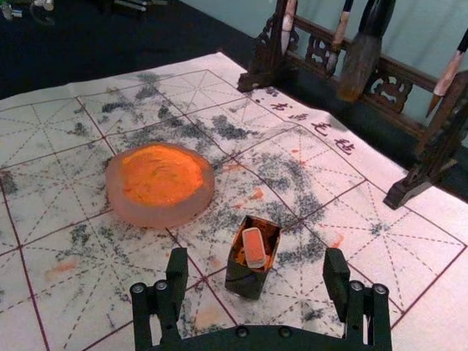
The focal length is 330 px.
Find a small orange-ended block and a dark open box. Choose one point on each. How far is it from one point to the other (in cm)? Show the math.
Small orange-ended block: pixel (253, 248), depth ≈ 17.9 cm
Dark open box: pixel (247, 282), depth ≈ 20.9 cm
Gap in the image plane ≈ 3.1 cm
Depth gap = 20.9 - 17.9 = 3.0 cm
Distance = sqrt(gap in the image plane^2 + depth gap^2) = sqrt(3.1^2 + 3.0^2) = 4.3 cm
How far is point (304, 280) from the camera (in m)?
0.242
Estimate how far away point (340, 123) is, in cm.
40.4
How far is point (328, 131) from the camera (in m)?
0.387
